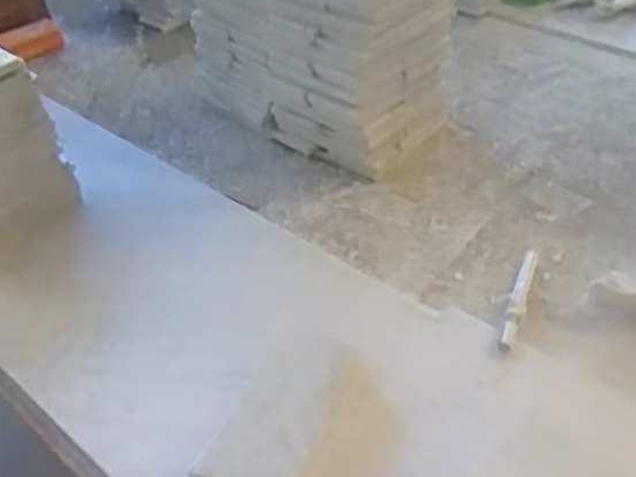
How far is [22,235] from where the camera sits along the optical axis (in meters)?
0.891

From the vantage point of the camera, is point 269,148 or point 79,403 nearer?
point 79,403

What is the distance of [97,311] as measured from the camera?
30.41 inches

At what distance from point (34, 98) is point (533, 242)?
1.835ft

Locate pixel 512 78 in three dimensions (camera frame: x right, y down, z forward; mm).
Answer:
(270, -221, 1018)

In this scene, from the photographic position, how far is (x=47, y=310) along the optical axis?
0.790 metres

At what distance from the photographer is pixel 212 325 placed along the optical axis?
0.733 meters

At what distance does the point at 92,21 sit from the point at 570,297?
965 millimetres

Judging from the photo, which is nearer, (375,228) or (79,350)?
(79,350)

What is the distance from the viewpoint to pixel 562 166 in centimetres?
86.2

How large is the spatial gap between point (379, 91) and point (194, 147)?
29.3 centimetres

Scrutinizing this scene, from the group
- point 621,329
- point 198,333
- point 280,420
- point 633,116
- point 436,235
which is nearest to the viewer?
point 280,420

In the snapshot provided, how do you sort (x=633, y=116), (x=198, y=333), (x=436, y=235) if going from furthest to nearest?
1. (x=633, y=116)
2. (x=436, y=235)
3. (x=198, y=333)

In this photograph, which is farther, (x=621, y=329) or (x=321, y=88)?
(x=321, y=88)

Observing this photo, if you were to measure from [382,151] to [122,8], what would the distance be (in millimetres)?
664

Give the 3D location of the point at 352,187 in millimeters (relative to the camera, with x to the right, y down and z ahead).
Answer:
(42, -61, 892)

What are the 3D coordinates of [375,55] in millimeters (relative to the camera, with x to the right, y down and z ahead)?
(63, -196, 806)

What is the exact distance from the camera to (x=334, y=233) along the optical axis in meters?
0.831

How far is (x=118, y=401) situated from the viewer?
2.236 feet

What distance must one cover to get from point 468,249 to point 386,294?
0.361ft

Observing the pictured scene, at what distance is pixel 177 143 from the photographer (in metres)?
1.017

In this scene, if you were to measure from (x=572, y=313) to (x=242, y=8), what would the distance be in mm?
541

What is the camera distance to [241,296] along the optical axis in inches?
29.57
